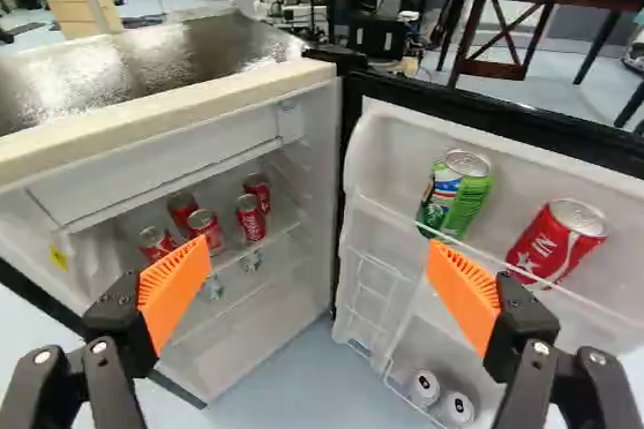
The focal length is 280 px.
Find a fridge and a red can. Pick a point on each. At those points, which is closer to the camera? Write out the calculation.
Fridge: at (113, 70), depth ≈ 35.9 cm
Red can: at (559, 240), depth ≈ 26.8 cm
Compare the depths: 26.8 < 35.9
Answer: red can
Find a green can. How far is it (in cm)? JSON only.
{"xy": [457, 194], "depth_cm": 30.4}
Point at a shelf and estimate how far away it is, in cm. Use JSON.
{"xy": [284, 231], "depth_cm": 65.9}
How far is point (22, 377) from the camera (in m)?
0.09
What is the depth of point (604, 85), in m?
2.29
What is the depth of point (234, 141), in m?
0.45
